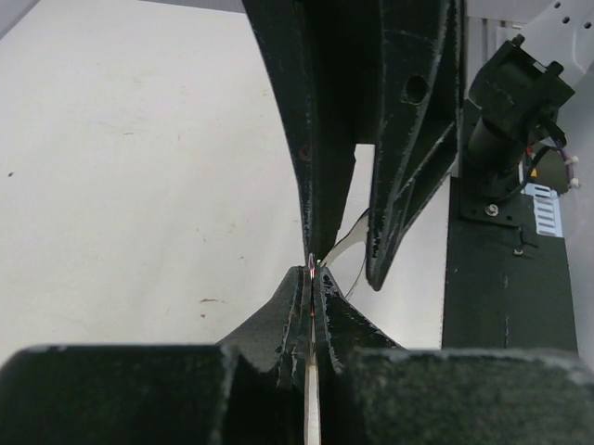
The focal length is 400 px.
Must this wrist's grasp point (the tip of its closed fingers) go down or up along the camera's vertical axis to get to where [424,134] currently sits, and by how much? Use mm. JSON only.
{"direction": "up", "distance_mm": 54}

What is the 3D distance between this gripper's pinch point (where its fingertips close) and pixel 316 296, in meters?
0.038

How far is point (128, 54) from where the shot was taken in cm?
60.9

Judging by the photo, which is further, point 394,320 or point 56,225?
point 56,225

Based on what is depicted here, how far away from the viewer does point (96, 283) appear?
0.422 metres

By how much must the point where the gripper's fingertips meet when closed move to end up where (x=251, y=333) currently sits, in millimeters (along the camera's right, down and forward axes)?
(-16, 4, -63)

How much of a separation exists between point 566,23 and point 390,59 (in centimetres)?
33.1

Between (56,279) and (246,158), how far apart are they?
0.244m

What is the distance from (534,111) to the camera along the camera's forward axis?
37.9cm

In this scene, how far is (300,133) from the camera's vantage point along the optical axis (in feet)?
0.503

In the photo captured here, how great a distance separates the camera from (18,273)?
0.429 m

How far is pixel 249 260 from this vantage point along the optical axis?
0.430 m

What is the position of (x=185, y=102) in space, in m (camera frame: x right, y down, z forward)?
(-0.151, -0.162, 0.553)

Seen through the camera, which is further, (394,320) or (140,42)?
(140,42)

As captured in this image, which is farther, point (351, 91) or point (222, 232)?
point (222, 232)

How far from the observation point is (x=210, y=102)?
55.2cm

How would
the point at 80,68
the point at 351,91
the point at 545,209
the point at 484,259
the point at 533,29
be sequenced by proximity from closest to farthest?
the point at 351,91, the point at 533,29, the point at 484,259, the point at 545,209, the point at 80,68

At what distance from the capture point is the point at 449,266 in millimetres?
420

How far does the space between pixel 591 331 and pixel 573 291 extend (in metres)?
0.043

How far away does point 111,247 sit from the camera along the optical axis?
44.3cm

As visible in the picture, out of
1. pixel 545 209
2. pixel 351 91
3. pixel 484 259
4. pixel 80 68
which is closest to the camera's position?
pixel 351 91

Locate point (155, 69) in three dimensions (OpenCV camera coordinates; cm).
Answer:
(-20.3, -21.9, 58.8)

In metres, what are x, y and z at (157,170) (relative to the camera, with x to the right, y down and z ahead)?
(-0.168, -0.063, 0.495)

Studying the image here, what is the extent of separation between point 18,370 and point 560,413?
0.144 ft

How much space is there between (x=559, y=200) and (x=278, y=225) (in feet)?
1.094

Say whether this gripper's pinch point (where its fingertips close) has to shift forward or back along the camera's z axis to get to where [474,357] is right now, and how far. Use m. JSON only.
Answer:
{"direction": "back", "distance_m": 0.116}

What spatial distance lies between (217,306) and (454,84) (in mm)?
322
